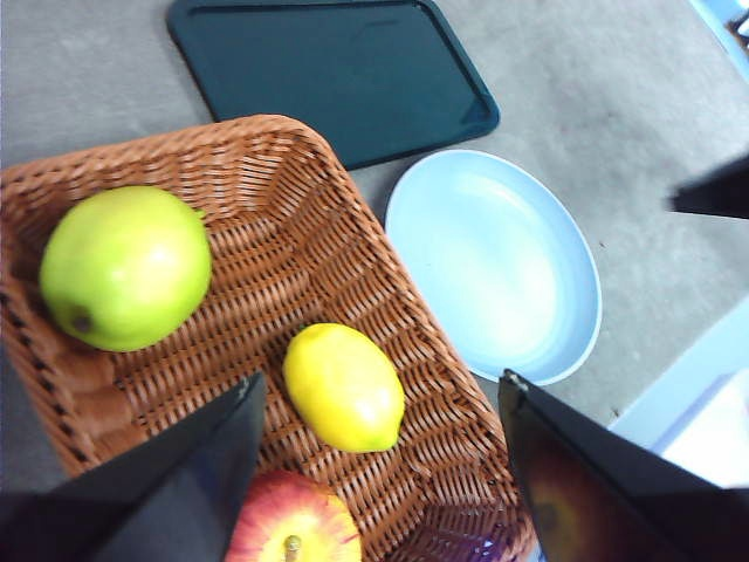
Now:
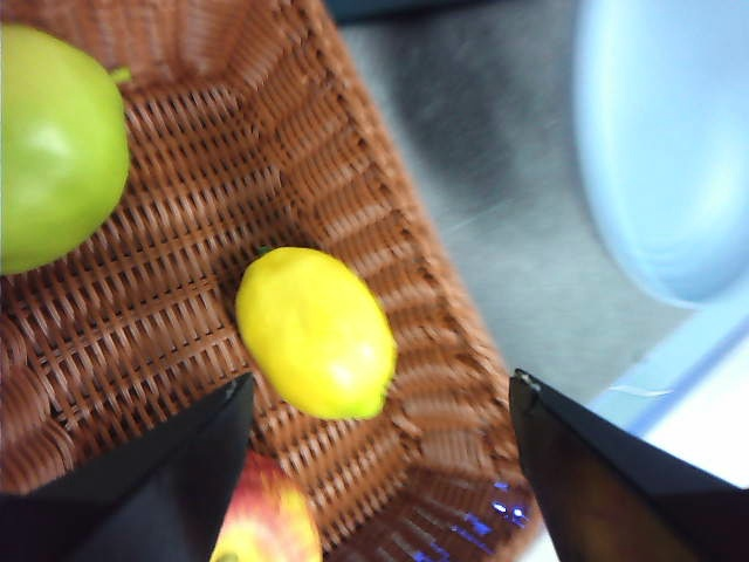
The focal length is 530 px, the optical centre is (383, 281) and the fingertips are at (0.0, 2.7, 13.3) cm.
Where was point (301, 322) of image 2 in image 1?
[333, 374]
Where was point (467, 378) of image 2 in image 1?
[465, 419]
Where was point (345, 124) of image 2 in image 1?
[357, 234]
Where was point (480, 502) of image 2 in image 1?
[482, 524]
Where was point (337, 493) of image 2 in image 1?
[369, 527]
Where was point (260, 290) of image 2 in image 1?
[302, 353]
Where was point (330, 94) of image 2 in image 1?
[345, 215]
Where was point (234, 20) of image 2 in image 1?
[274, 171]
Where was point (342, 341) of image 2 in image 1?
[365, 386]
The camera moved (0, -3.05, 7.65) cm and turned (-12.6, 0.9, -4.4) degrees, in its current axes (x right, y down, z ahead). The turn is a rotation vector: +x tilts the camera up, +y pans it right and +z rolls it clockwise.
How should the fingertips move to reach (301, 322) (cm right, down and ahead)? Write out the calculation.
Same point in image 1: (333, 374)
Lens distortion: small
Corrected for the turn = (333, 374) rotated by (12.6, -0.9, 4.4) degrees = (323, 252)
Shift in y = 252 - 322 = -70 px
Pixels from centre = 252 - 281 = -29 px
Depth = (focal length × move down - pixels from centre × move ahead) / shift = (530 × (-3.05) - (-29) × 7.65) / (-70) = (-1616.5 - (-221.85)) / (-70) = -1394.65 / (-70) = 19.9 cm
Right of the camera = (x - centre x) × depth / focal length = (301 - 383) × 19.9 / 530 = -3.1 cm
Down from the camera = (y - centre y) × depth / focal length = (322 - 281) × 19.9 / 530 = 1.5 cm
Offset = (right, down, depth) - fingertips = (-3.1, 1.5, 19.9) - (0.0, 2.7, 13.3) = (-3.1, -1.2, 6.6) cm
If I closed now, would that point be between the fingertips? no
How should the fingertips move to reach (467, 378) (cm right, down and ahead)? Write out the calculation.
Same point in image 1: (465, 419)
Lens distortion: small
Corrected for the turn = (465, 419) rotated by (12.6, -0.9, 4.4) degrees = (448, 305)
Shift in y = 305 - 378 = -73 px
Pixels from centre = 305 - 281 = 24 px
Depth = (focal length × move down - pixels from centre × move ahead) / shift = (530 × (-3.05) - 24 × 7.65) / (-73) = (-1616.5 - 183.6) / (-73) = -1800.1 / (-73) = 24.7 cm
Right of the camera = (x - centre x) × depth / focal length = (467 - 383) × 24.7 / 530 = 3.9 cm
Down from the camera = (y - centre y) × depth / focal length = (378 - 281) × 24.7 / 530 = 4.5 cm
Offset = (right, down, depth) - fingertips = (3.9, 4.5, 24.7) - (0.0, 2.7, 13.3) = (3.9, 1.8, 11.4) cm
If I closed now, would that point be between the fingertips? no
